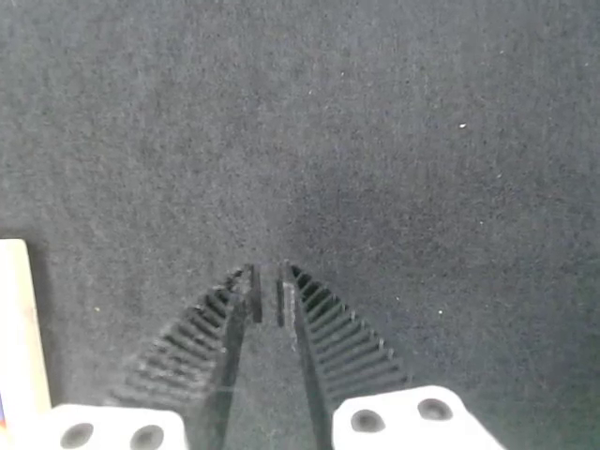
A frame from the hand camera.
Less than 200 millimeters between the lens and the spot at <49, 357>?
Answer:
yes
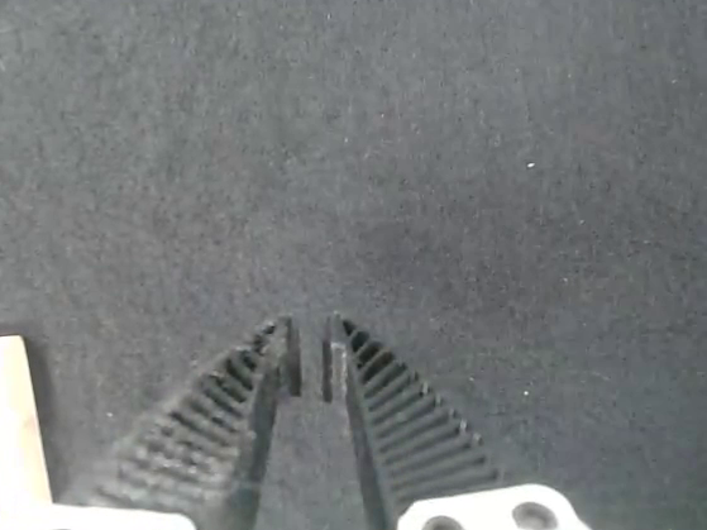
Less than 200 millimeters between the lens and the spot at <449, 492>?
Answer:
yes
